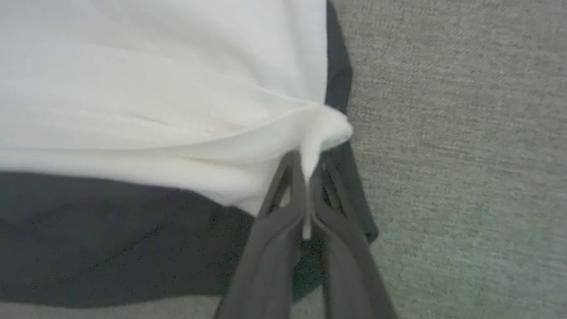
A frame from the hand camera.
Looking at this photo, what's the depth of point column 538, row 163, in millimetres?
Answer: Estimated at 105 millimetres.
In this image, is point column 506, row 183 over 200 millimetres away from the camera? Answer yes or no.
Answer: no
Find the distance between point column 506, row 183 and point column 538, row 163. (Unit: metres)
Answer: 0.011 metres
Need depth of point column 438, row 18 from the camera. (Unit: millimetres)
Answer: Roughly 108 millimetres from the viewpoint.
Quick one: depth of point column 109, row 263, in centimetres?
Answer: Approximately 13.7 centimetres.
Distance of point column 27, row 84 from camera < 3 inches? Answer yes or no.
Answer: no
